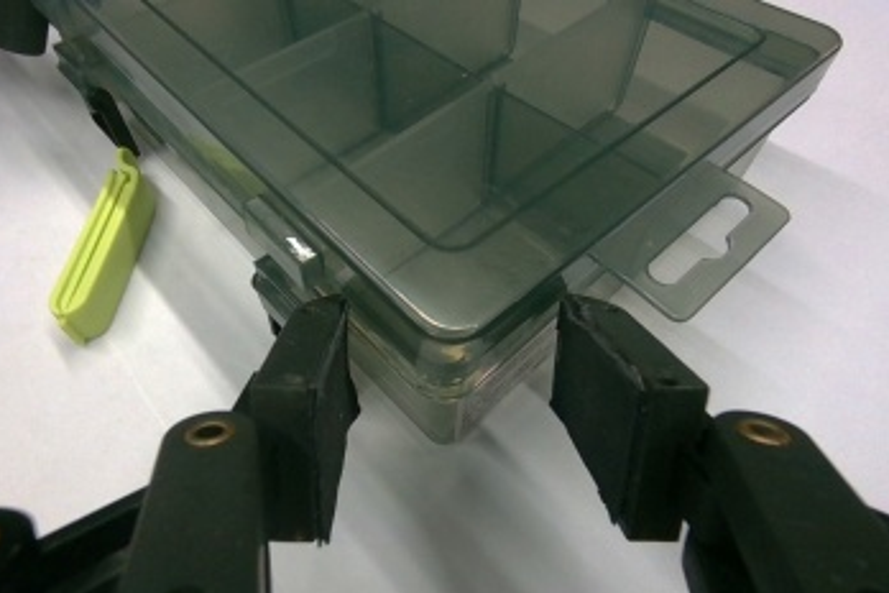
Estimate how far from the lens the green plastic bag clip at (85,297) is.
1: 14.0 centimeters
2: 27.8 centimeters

1: 14.0 centimeters

